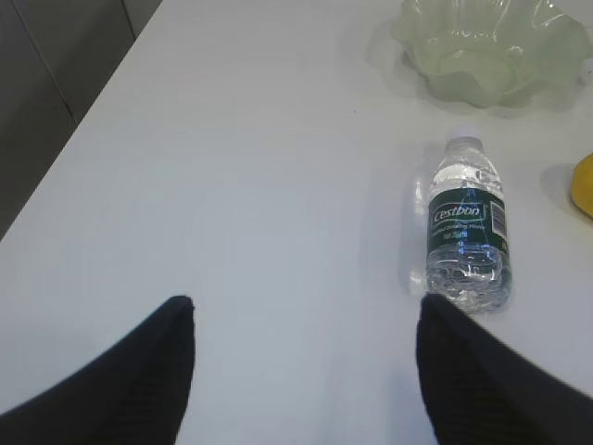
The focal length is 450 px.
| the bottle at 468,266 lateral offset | right by 12.0 cm |
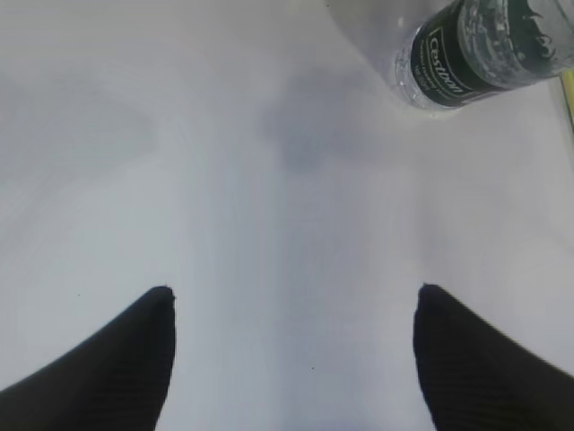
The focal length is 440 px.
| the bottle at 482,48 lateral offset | right by 9.2 cm |
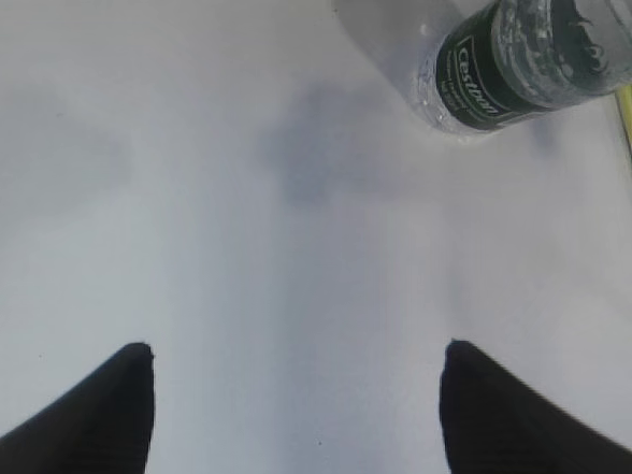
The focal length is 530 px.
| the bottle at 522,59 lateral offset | right by 9.2 cm |
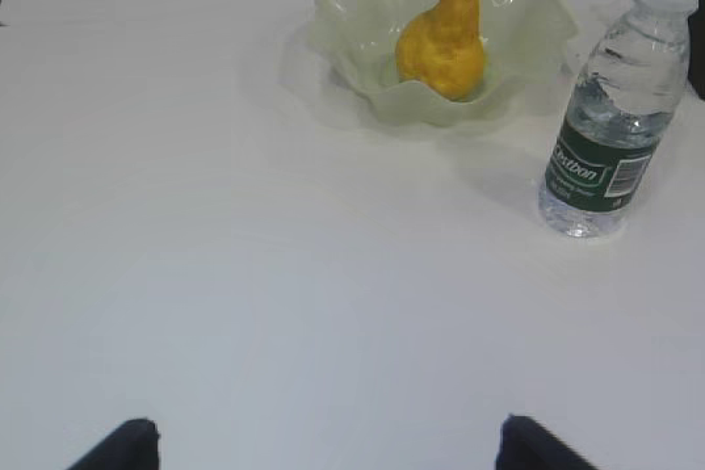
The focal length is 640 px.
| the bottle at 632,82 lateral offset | right by 16.9 cm |
